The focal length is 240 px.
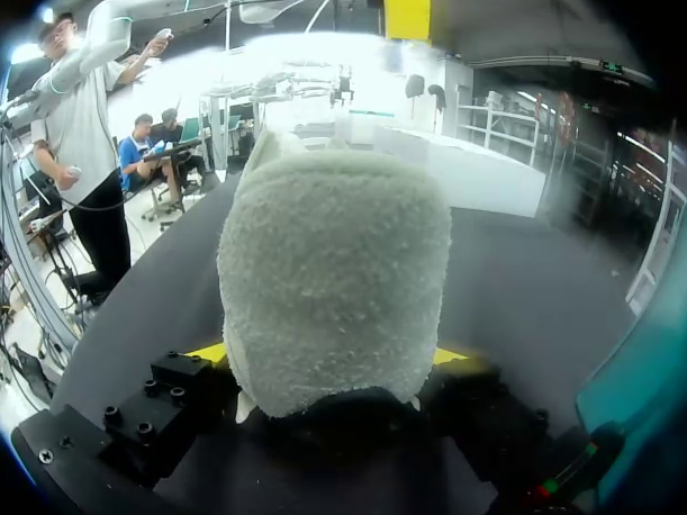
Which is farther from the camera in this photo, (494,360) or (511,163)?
(511,163)

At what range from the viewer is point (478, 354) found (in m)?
0.134

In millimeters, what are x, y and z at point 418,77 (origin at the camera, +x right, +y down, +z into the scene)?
(1455, -3329, 3307)

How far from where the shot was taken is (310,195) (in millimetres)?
52

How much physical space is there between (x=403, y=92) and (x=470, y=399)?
4.783 metres

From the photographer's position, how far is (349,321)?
2.27 inches

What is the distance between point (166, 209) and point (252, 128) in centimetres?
209.6

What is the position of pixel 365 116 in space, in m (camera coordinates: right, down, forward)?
(0.109, -0.631, 0.929)

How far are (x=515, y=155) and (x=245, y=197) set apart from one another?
14.072ft

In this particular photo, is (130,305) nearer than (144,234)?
Yes

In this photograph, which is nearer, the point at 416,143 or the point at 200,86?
the point at 416,143

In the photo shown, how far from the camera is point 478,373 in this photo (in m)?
0.067

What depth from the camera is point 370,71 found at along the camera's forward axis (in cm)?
330.3

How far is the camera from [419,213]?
5.5 cm

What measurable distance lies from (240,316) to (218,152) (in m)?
2.288

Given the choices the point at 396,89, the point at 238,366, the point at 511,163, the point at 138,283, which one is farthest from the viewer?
the point at 396,89

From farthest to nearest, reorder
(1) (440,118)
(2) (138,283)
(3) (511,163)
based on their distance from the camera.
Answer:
(1) (440,118)
(3) (511,163)
(2) (138,283)

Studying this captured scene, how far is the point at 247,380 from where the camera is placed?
6.3 cm

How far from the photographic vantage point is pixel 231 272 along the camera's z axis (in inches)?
2.34

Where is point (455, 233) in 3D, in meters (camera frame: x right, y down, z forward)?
(0.145, -0.031, 0.280)

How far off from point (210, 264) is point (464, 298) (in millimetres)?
232

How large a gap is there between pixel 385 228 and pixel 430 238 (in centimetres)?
1.3

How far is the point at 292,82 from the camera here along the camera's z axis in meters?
2.030
